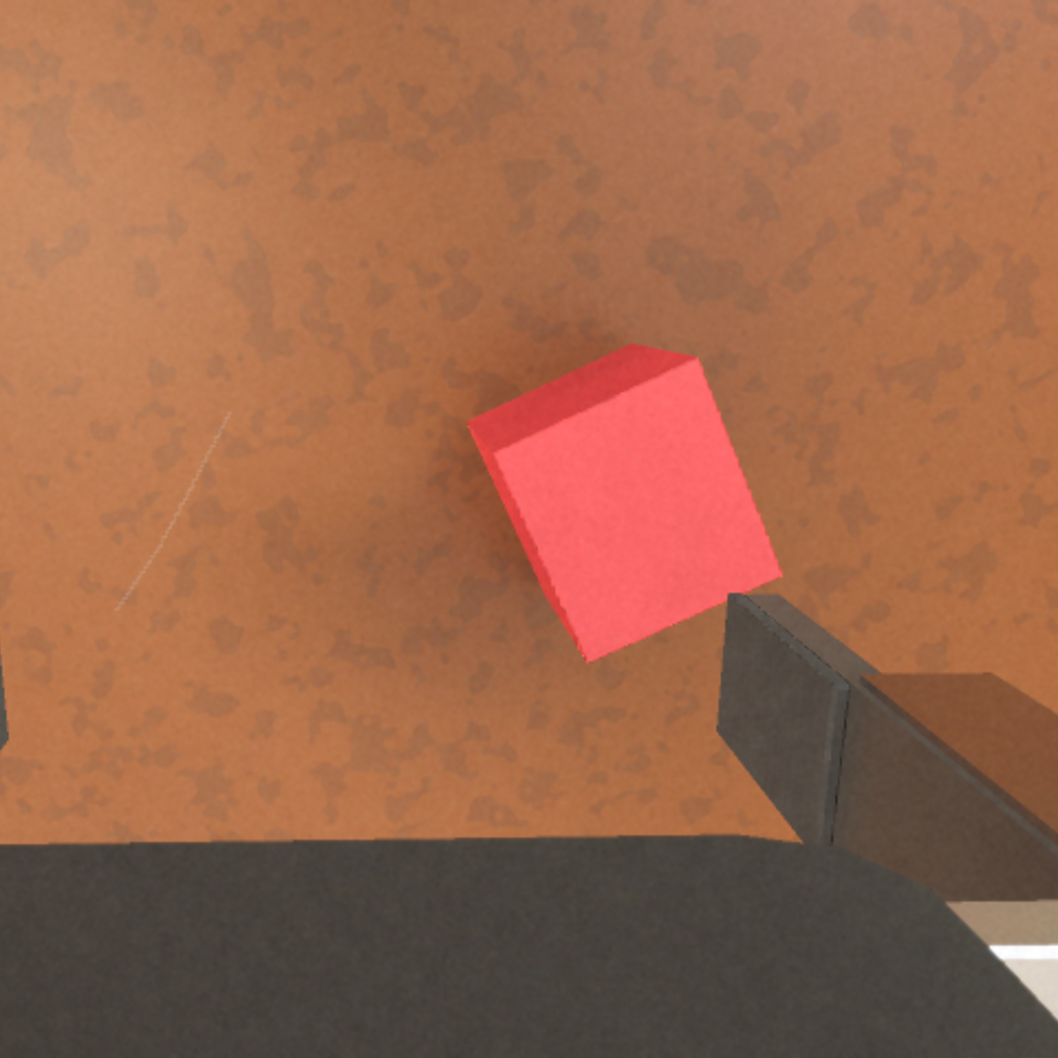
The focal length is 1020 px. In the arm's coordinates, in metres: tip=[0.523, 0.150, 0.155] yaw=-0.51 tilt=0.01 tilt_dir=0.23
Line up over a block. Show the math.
Block: pixel (627, 497)
Going straight down, the gripper lands at: (358, 498)
Error right in the picture: about 0.056 m
Error up in the picture: about 0.011 m
Picture right, in the arm's axes = (cos(yaw), sin(yaw)) = (cos(-0.51), sin(-0.51)) = (0.873, -0.488)
Picture up, in the arm's axes = (-sin(yaw), cos(yaw)) = (0.488, 0.873)
Move = error right * picture right + error up * picture up = 0.056 * (0.873, -0.488) + 0.011 * (0.488, 0.873) = (0.054, -0.018) m
Goal = tip + move = (0.523, 0.150) + (0.054, -0.018) = (0.577, 0.132) m
Distance to move = sqrt(0.054^2 + (-0.018)^2) = 0.057 m
Already lined up (within 0.02 m)? 0.057 >= 0.02, so no
